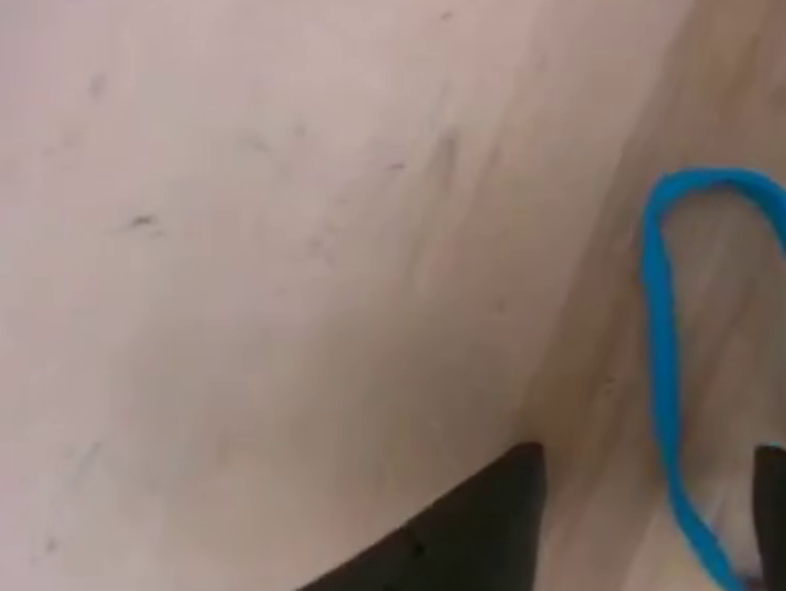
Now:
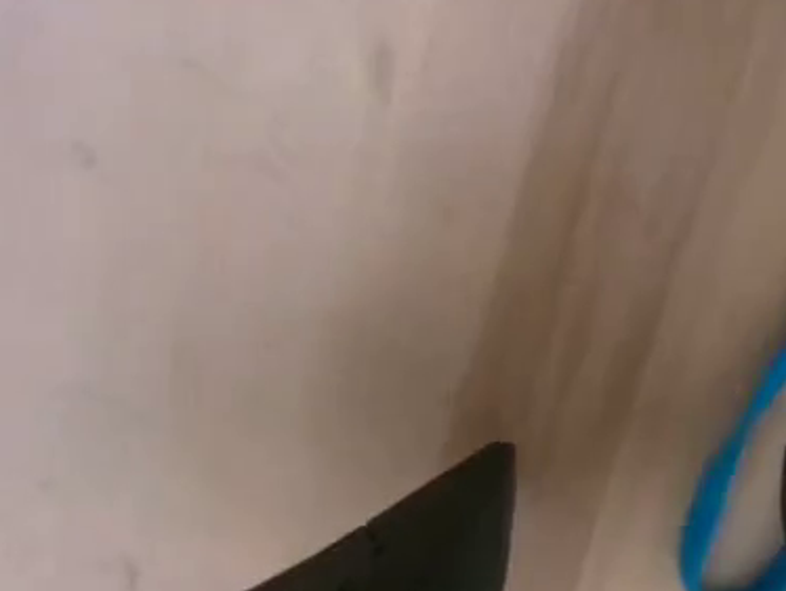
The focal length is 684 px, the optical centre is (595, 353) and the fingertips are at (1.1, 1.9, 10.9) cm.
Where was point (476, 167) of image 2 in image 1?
[532, 257]
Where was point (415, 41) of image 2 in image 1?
[489, 126]
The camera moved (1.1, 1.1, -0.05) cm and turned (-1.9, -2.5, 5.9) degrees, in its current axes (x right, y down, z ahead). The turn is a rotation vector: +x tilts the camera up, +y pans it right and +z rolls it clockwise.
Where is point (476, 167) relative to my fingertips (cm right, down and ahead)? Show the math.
Same point in image 1: (532, 257)
Lens distortion: small
Corrected for the turn = (532, 257) rotated by (1.9, 2.5, -5.9) degrees = (551, 240)
Disparity in x = 551 - 476 = 75 px
Pixels from centre = 551 - 595 = -44 px
Depth = (focal length · move right - pixels from centre · move ahead) / disparity = (684 · 1.1 - (-44) · (-0.05)) / 75 = (752.4 - 2.2) / 75 = 750.2 / 75 = 10.0 cm
Right of the camera = (x - centre x) · depth / focal length = (476 - 595) · 10.0 / 684 = -1.7 cm
Down from the camera = (y - centre y) · depth / focal length = (167 - 353) · 10.0 / 684 = -2.7 cm
Offset = (right, down, depth) - fingertips = (-1.7, -2.7, 10.0) - (1.1, 1.9, 10.9) = (-2.8, -4.6, -0.9) cm
Between the fingers? no
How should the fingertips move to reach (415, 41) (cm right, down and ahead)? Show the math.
Same point in image 1: (489, 126)
Lens distortion: small
Corrected for the turn = (489, 126) rotated by (1.9, 2.5, -5.9) degrees = (494, 113)
Disparity in x = 494 - 415 = 79 px
Pixels from centre = 494 - 595 = -101 px
Depth = (focal length · move right - pixels from centre · move ahead) / disparity = (684 · 1.1 - (-101) · (-0.05)) / 79 = (752.4 - 5.05) / 79 = 747.35 / 79 = 9.5 cm
Right of the camera = (x - centre x) · depth / focal length = (415 - 595) · 9.5 / 684 = -2.5 cm
Down from the camera = (y - centre y) · depth / focal length = (41 - 353) · 9.5 / 684 = -4.3 cm
Offset = (right, down, depth) - fingertips = (-2.5, -4.3, 9.5) - (1.1, 1.9, 10.9) = (-3.6, -6.2, -1.4) cm
Between the fingers? no
